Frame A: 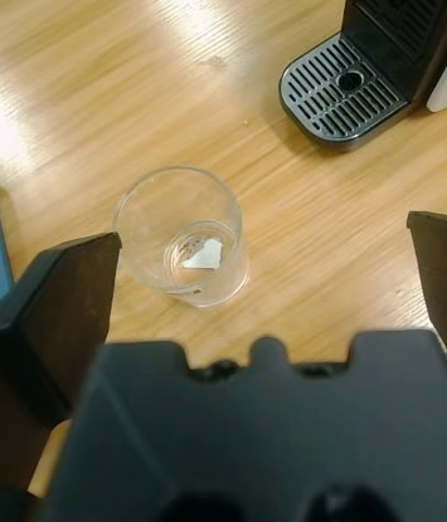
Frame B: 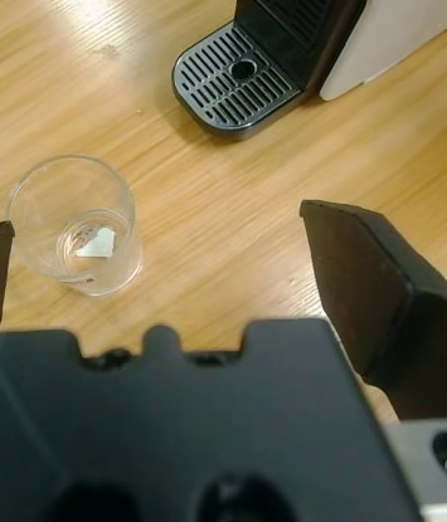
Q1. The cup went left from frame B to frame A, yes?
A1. no

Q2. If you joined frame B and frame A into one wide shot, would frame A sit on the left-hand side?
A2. yes

